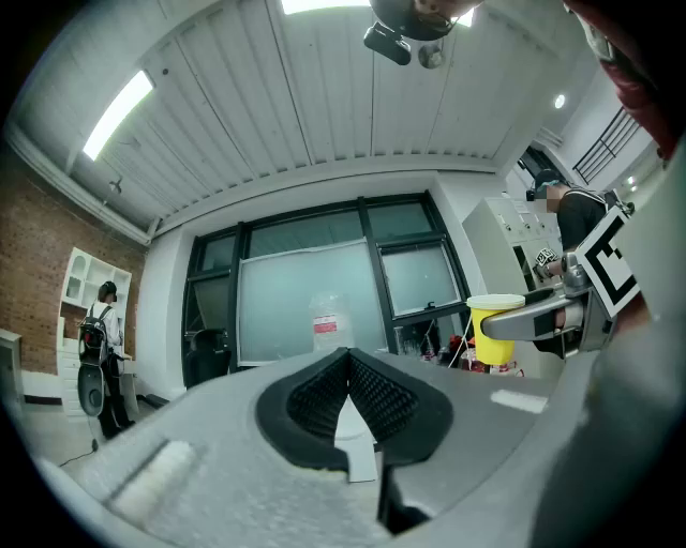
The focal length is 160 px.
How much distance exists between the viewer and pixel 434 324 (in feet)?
5.91

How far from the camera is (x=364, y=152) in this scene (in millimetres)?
1658

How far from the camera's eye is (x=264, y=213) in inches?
77.83

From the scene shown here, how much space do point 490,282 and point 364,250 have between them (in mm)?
1315

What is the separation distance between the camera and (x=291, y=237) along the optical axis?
6.739ft

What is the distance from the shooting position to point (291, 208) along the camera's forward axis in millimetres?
1984

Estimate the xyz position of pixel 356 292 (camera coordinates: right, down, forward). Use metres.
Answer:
(0.129, 0.237, 1.667)

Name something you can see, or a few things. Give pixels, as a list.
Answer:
- cup (496,352)

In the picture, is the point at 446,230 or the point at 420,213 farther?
the point at 420,213

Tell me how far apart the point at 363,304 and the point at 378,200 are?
1351 mm

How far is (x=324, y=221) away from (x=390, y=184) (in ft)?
3.19

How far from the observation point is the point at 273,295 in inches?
67.55

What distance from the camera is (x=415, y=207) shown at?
205.4cm

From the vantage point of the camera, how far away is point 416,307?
1.55 m

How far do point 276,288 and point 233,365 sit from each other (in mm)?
994

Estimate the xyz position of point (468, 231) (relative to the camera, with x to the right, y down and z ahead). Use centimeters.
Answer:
(126.9, -39.1, 138.1)

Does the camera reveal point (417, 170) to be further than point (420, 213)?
No

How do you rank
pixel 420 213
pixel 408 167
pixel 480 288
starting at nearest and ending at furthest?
pixel 480 288, pixel 408 167, pixel 420 213
